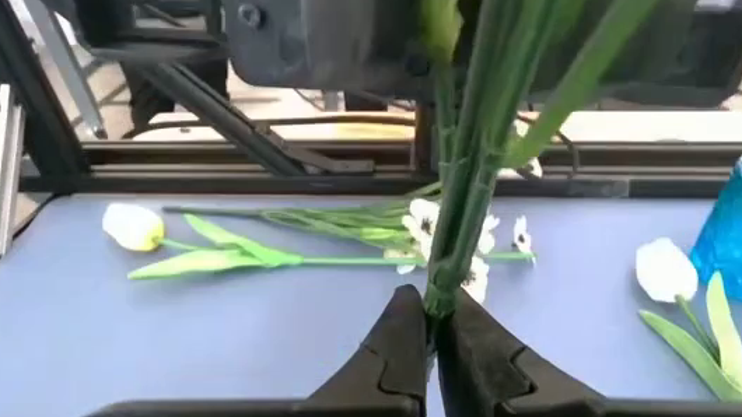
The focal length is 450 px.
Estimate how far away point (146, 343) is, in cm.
28.7
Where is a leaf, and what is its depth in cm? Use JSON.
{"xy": [735, 361], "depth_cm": 24.3}
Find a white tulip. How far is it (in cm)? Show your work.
Pixel: (664, 266)
Opposite edges: (650, 242), (677, 295)
Apparent size = √((677 − 650)² + (295 − 242)²) = 59 px
Physical size ≈ 4.0 cm
Distance from the camera = focal length × physical size / apparent size = 450 × 4.0 / 59 = 30.5 cm
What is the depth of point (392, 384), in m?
0.061
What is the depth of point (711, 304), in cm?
26.5
